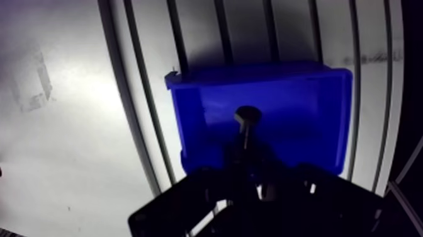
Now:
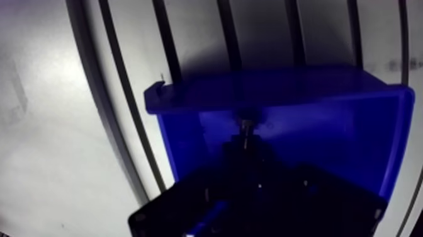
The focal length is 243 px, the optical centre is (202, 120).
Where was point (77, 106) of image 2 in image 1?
[101, 92]
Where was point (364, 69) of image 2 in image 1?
[324, 63]
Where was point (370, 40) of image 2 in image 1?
[328, 42]
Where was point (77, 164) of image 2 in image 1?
[94, 144]
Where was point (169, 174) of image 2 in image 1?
[174, 149]
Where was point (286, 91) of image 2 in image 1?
[265, 72]
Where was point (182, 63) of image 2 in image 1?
[189, 59]
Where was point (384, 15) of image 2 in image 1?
[339, 23]
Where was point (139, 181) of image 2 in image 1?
[147, 158]
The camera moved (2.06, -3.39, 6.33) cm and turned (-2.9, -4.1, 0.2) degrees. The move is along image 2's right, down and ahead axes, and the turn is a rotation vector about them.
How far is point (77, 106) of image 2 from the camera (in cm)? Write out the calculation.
In image 1: (101, 92)
Lens distortion: too large to triangulate
Estimated depth ≈ 21.5 cm
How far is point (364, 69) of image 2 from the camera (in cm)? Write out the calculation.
In image 1: (324, 63)
Lens distortion: too large to triangulate
Estimated depth ≈ 16.0 cm
